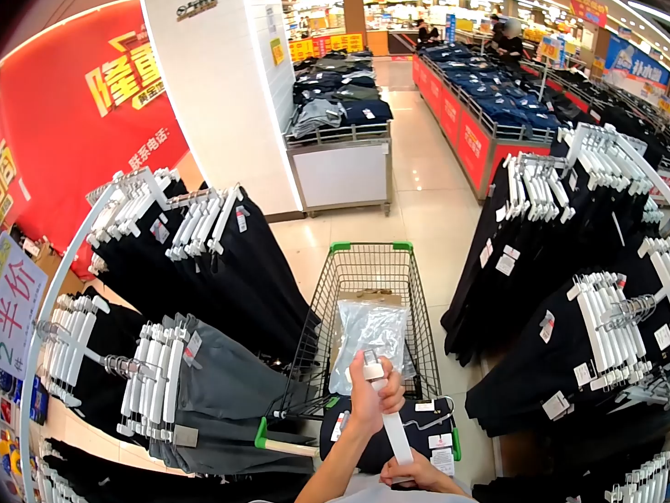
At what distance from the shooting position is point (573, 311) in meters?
0.50

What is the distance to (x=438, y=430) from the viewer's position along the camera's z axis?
21.02 inches

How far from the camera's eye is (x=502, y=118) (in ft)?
5.49

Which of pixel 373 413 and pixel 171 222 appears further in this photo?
pixel 171 222

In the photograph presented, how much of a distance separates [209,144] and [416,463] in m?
2.28

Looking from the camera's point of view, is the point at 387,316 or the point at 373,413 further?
the point at 387,316

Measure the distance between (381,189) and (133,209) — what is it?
1762 mm

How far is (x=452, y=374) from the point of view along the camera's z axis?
4.884 ft

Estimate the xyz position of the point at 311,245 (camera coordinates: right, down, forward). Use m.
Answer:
(-0.198, -0.052, 2.388)

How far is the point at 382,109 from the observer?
1779 mm

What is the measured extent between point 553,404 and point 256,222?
1.18m

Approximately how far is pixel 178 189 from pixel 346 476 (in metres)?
0.98

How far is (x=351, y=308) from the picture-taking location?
1.29 metres

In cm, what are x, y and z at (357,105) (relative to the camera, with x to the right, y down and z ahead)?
(13.3, -106.4, 183.3)

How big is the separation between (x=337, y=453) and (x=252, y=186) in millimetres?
2248

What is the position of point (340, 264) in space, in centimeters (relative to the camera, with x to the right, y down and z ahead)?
(2.7, 5.8, 126.8)

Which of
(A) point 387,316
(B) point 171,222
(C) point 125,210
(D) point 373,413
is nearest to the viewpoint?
(D) point 373,413

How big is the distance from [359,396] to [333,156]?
6.002 ft

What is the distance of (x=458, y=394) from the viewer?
141.6 centimetres

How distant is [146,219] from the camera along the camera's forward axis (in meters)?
0.76

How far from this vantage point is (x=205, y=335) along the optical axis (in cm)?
69.6

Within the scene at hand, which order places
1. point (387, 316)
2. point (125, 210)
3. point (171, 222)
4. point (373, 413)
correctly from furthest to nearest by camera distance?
point (387, 316) > point (171, 222) > point (125, 210) > point (373, 413)
